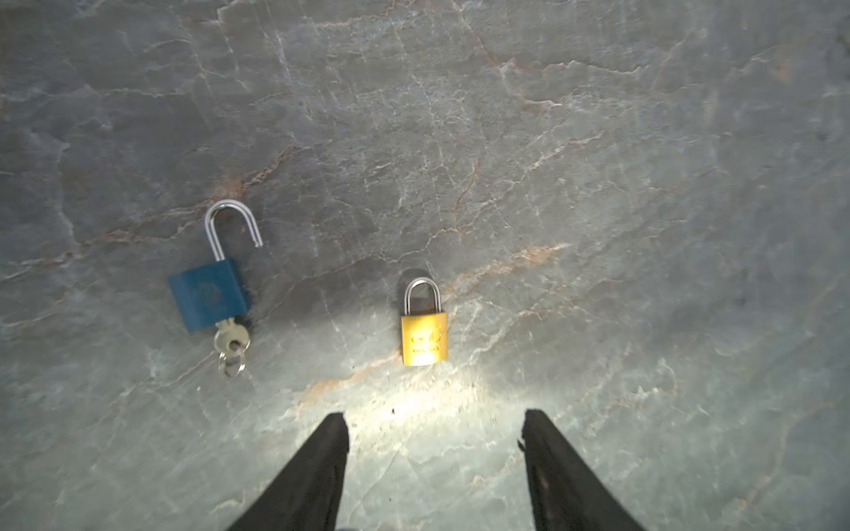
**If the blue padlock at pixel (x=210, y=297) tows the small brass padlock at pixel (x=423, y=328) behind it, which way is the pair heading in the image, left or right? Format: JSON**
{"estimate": "left"}

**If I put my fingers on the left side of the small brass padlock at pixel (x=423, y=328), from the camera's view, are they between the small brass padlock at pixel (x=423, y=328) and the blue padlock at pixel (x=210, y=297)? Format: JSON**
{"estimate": "yes"}

